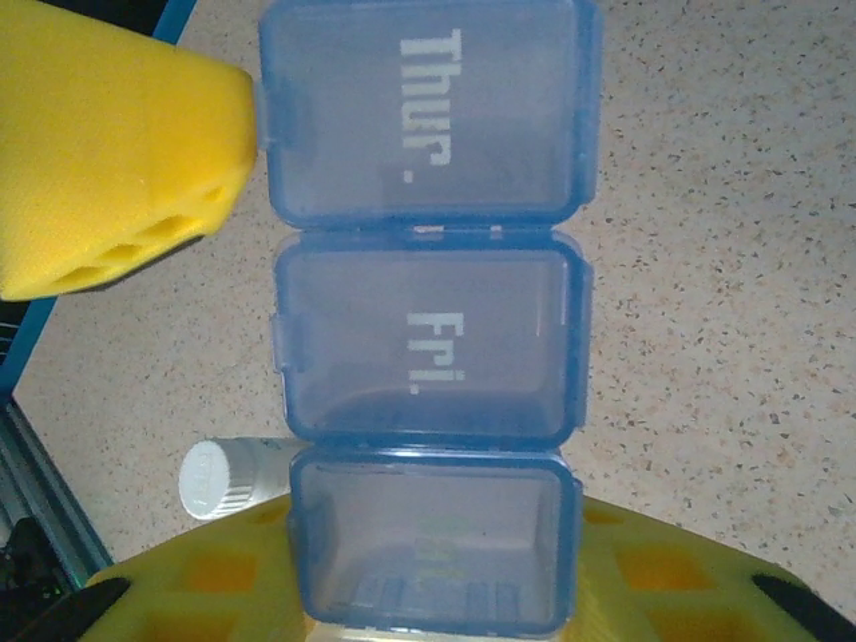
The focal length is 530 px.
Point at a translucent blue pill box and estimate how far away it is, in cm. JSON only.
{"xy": [420, 541], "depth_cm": 7.1}
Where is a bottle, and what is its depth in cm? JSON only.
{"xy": [228, 475], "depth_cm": 26.5}
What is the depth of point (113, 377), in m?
0.48
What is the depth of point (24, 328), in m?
0.60
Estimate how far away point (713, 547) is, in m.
0.07
